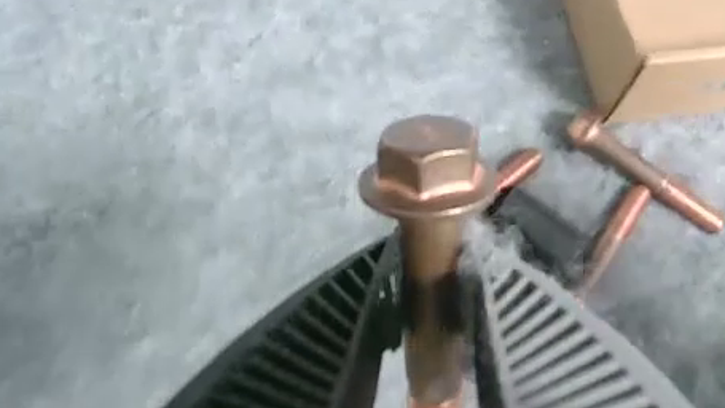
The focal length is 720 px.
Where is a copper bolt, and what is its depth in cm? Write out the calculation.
Location: (588, 134)
Opposite edges: (572, 119), (715, 232)
Size in the image = √((715 − 572)² + (232 − 119)²) = 182 px
Physical size ≈ 7.2 cm
Distance from the camera = focal length × physical size / size in the image = 720 × 7.2 / 182 = 28.5 cm
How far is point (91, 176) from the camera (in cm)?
27.3
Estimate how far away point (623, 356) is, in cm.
9.2
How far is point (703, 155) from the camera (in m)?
0.309
